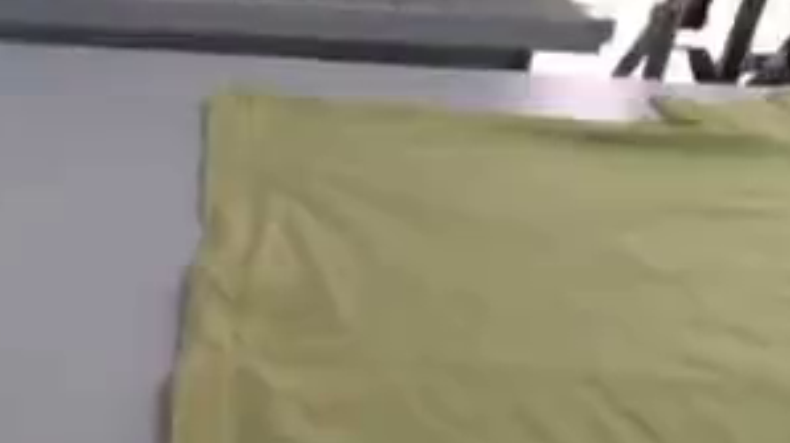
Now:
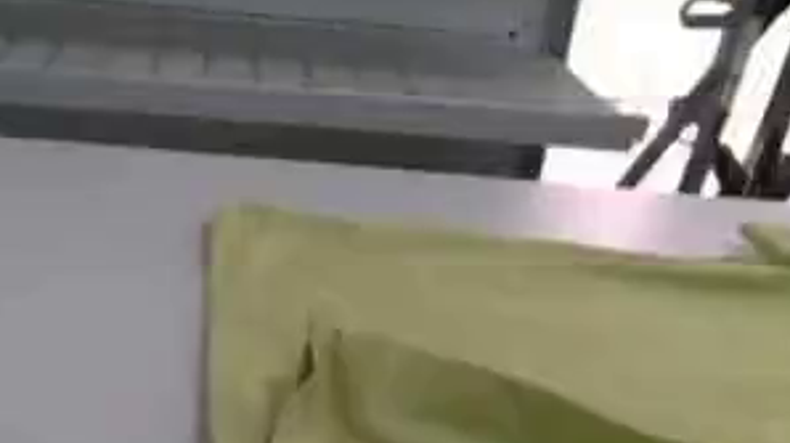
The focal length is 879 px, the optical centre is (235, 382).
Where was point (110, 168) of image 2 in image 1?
[124, 67]
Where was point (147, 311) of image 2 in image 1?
[159, 168]
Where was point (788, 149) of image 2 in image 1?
[757, 47]
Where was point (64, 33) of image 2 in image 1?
out of view
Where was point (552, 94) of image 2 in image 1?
[531, 0]
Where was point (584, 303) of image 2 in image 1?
[507, 158]
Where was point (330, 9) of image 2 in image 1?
out of view
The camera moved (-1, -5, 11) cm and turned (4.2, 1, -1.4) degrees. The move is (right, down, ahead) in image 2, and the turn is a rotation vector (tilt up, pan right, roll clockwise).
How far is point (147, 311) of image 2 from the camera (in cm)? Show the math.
In image 1: (159, 168)
Lens distortion: small
With the camera's turn undone = (159, 168) rotated by (-4.2, -1, 1.4) degrees = (149, 233)
Shift in y = 233 - 311 = -78 px
Pixels from centre = 233 - 382 = -149 px
Depth = (focal length * move down - pixels from centre * move ahead) / shift = (879 * (-5) - (-149) * 11) / (-78) = (-4395 - (-1639)) / (-78) = -2756 / (-78) = 35.3 cm
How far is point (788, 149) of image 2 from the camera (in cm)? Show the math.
In image 1: (757, 47)
Lens distortion: small
With the camera's turn undone = (757, 47) rotated by (-4.2, -1, 1.4) degrees = (731, 134)
Shift in x = 731 - 788 = -57 px
Pixels from centre = 731 - 235 = 496 px
Depth = (focal length * move right - pixels from centre * move ahead) / shift = (879 * (-1) - 496 * 11) / (-57) = (-879 - 5456) / (-57) = -6335 / (-57) = 111.1 cm
